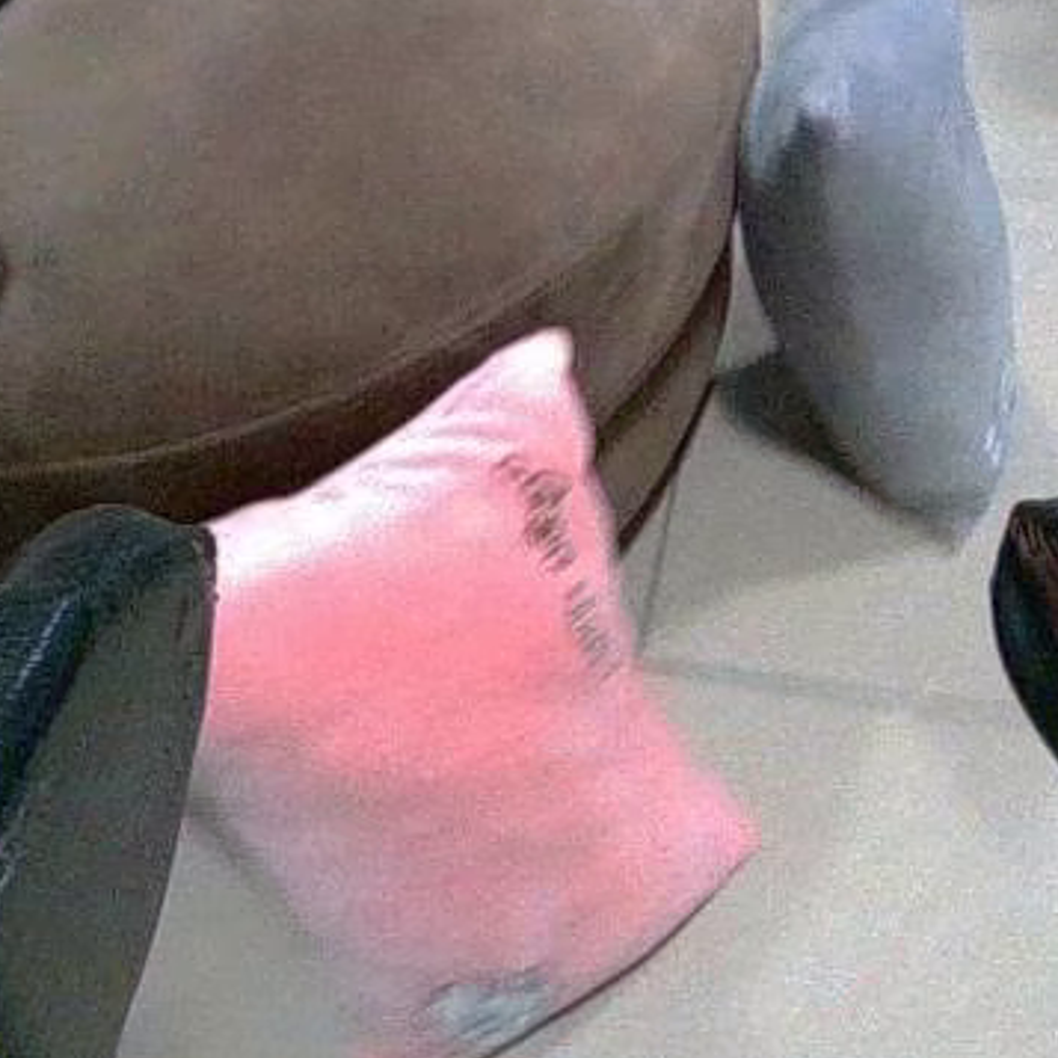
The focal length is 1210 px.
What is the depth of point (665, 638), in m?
0.843
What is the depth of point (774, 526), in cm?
88.9
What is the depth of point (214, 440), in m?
0.552
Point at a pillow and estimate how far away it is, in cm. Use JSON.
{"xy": [443, 757], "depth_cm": 54.2}
